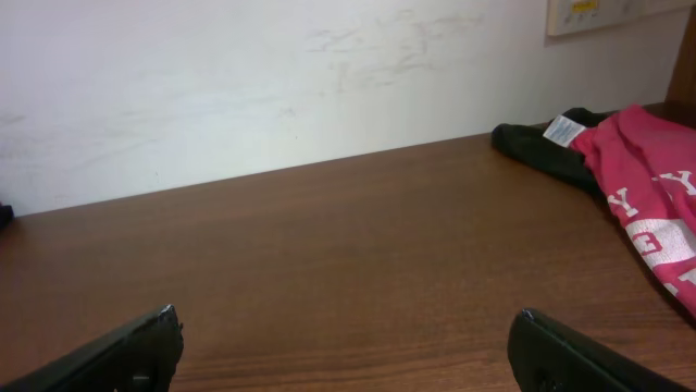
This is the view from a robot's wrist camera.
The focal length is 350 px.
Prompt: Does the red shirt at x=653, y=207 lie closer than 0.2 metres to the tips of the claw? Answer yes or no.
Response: no

